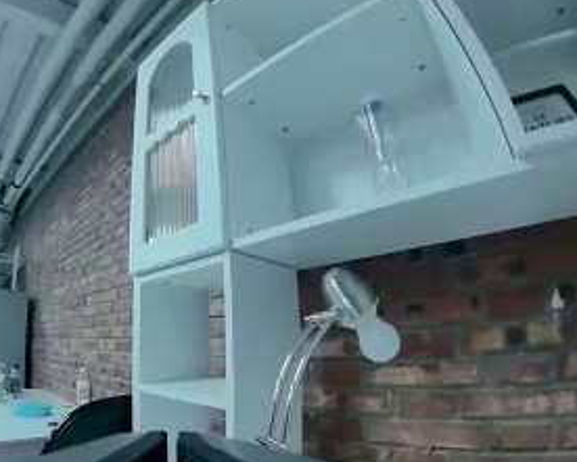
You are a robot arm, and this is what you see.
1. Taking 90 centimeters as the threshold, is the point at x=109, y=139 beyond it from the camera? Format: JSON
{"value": true}
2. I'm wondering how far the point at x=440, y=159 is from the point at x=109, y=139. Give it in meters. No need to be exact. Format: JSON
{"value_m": 1.66}
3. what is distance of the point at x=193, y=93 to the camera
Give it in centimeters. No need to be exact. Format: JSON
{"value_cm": 61}
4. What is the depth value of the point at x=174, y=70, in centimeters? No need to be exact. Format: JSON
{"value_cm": 74}
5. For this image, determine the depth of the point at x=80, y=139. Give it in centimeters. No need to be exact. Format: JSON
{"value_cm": 191}
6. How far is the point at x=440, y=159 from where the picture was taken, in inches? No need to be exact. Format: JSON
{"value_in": 24}
